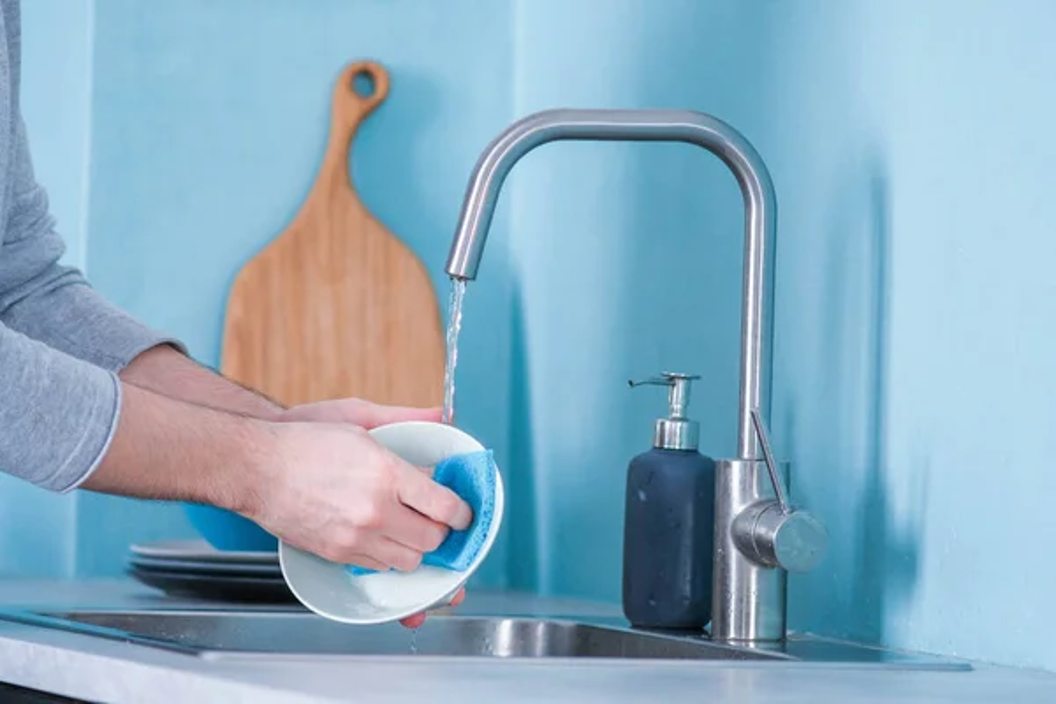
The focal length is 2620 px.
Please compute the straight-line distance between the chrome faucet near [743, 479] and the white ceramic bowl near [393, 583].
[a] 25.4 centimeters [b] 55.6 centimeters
a
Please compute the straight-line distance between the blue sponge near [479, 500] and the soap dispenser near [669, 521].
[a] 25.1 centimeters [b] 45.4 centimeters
a
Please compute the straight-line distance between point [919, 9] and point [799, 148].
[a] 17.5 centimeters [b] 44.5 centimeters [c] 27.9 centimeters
a
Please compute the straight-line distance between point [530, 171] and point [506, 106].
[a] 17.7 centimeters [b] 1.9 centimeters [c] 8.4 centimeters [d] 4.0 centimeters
c
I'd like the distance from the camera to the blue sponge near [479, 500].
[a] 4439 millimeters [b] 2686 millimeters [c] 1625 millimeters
c
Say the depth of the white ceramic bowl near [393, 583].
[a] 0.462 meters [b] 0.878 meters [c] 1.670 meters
c
